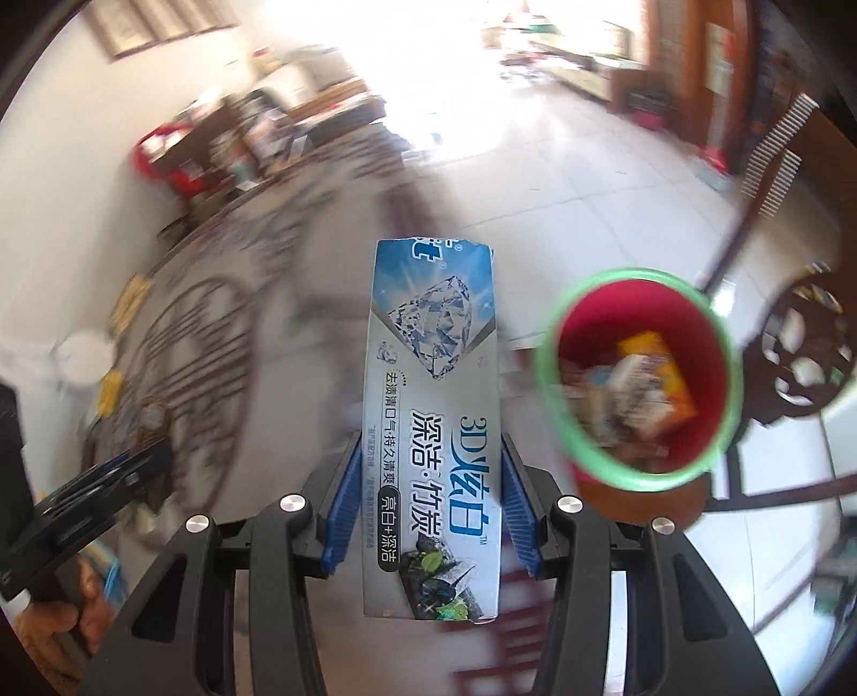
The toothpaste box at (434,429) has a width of 4.6 cm.
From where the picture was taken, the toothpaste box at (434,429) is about 10.7 cm away.
